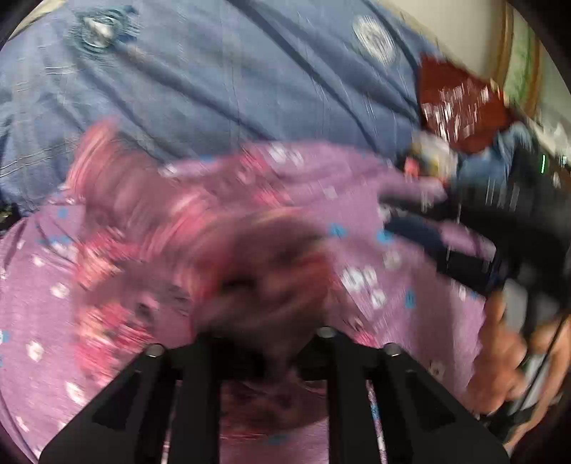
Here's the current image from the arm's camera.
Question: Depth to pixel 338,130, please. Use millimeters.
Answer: 332mm.

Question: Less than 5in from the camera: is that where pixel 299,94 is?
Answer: No.

